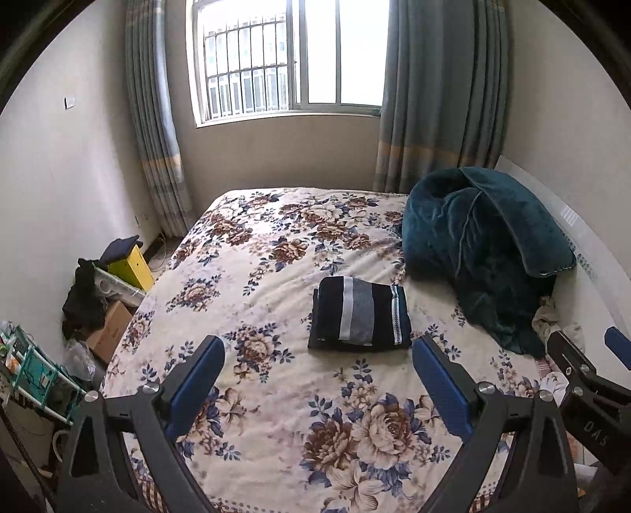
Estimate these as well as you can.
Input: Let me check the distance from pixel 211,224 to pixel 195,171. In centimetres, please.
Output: About 79.9 cm.
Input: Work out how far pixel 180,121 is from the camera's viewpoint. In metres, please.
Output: Close to 1.415 m.
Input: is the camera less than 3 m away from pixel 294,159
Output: Yes.
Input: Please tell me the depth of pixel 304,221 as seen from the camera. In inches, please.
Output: 48.1 in or so.
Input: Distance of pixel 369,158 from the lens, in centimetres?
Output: I'd estimate 151.7 cm.
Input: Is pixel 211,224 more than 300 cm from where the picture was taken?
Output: No.
